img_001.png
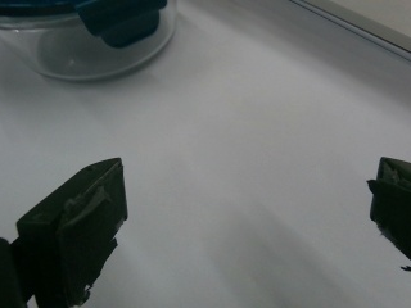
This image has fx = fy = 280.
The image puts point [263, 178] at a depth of 6.3 inches.
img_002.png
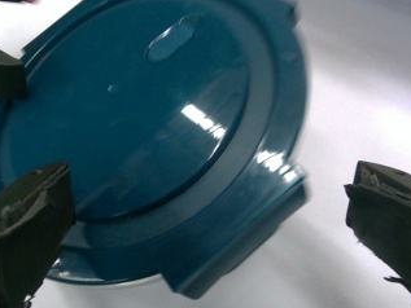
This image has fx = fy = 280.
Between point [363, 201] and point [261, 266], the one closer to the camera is point [363, 201].
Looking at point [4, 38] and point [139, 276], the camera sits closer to point [139, 276].
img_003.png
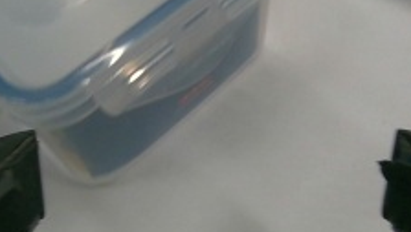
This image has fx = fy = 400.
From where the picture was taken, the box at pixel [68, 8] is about 5.2 inches away.
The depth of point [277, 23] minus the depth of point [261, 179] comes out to 1.9 inches.
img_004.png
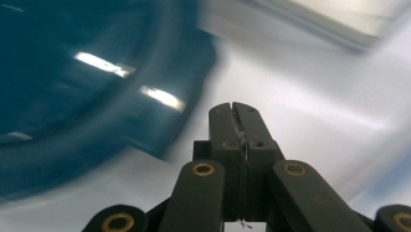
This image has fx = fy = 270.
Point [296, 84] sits 6.7 inches from the camera.
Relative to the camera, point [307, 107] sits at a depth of 6.5 inches.
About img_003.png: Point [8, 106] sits 4.4 inches from the camera.
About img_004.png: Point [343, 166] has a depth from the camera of 6.1 inches.
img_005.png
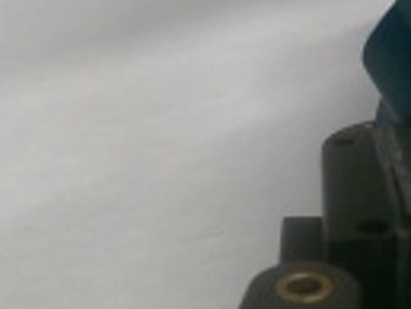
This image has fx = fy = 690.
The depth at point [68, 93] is 6.1 inches.
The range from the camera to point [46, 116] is 6.0 inches.
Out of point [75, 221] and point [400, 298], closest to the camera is point [400, 298].
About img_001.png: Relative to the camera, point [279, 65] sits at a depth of 8.3 inches.
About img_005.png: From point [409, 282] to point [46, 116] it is 3.7 inches.
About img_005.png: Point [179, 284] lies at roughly 5.3 inches from the camera.
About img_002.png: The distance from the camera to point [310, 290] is 5.2 inches.
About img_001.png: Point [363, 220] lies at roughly 5.5 inches from the camera.
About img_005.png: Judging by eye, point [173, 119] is 6.1 inches from the camera.
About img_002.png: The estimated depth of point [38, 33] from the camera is 10.6 inches.
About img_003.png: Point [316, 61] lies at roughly 7.9 inches from the camera.
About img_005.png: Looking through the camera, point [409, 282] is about 3.2 inches away.
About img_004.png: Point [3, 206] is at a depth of 5.8 inches.
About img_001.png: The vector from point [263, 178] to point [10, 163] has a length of 6.1 inches.
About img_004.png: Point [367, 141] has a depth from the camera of 6.2 inches.
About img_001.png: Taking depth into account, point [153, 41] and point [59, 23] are 3.1 inches apart.
